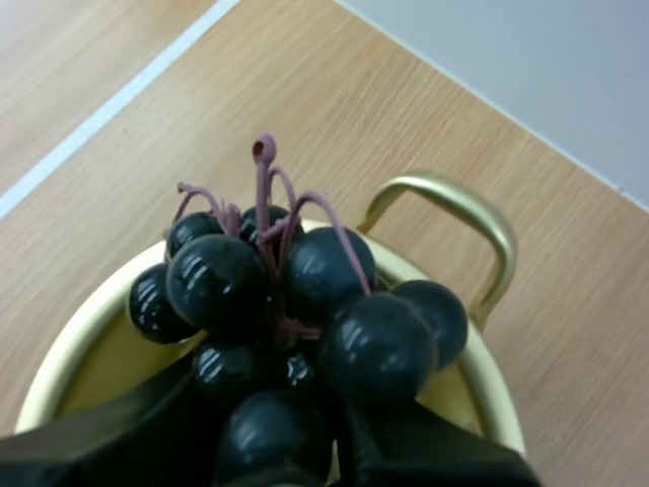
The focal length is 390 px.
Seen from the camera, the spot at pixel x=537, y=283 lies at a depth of 19.8 cm.
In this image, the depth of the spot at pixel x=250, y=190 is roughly 22.5 cm.
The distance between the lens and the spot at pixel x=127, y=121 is 24.4 cm.
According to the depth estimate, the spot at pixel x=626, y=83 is 22.3 cm from the camera.
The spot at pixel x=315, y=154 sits 22.8 cm from the camera.
